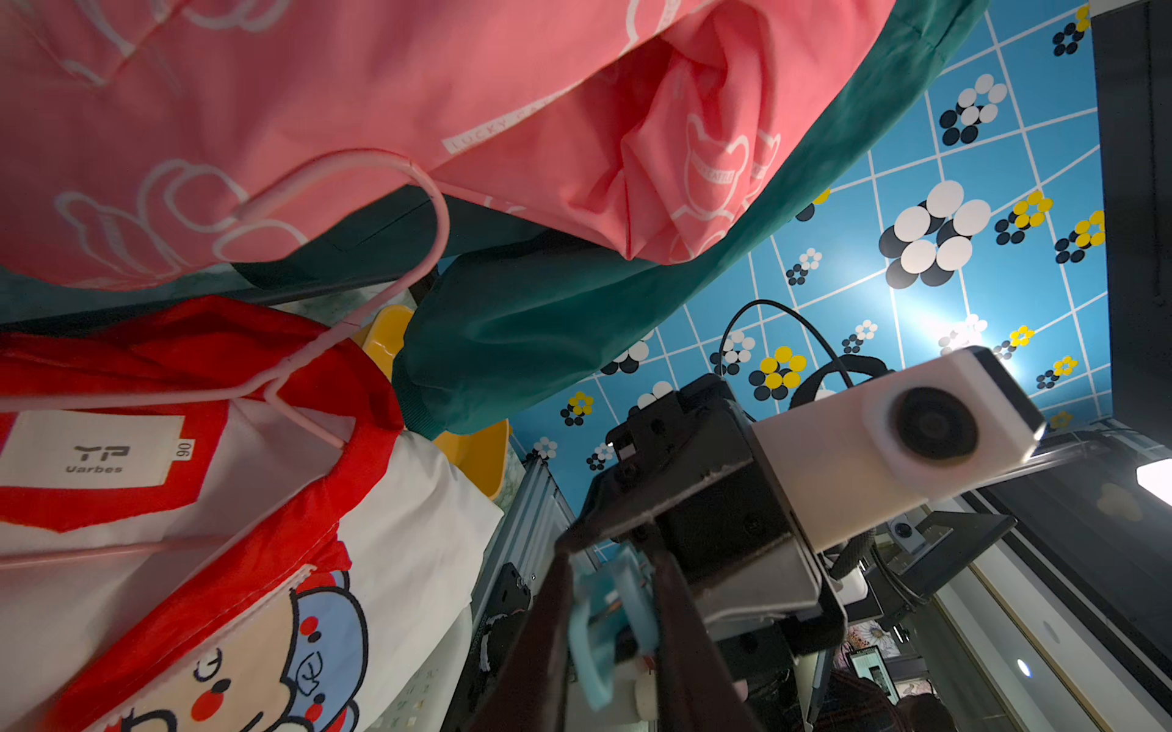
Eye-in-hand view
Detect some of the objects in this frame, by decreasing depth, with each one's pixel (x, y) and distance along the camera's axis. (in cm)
- dark green garment: [504, 330], 26.1 cm
- red and white shirt: [333, 574], 24.2 cm
- pink patterned garment: [133, 133], 9.8 cm

